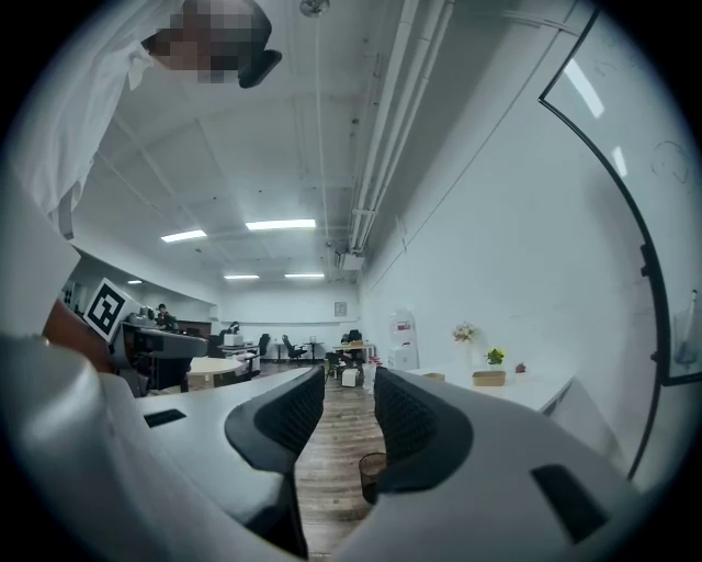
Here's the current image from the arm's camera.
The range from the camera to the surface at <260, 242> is 14 ft.
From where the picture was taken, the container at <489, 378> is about 2 ft away.
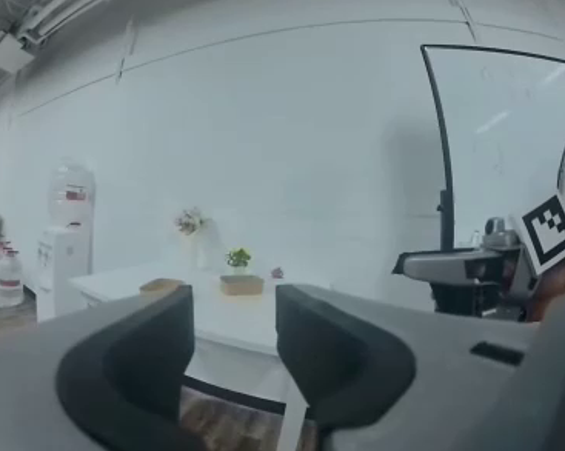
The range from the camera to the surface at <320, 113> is 4 ft.
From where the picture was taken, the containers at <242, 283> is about 3 ft away.
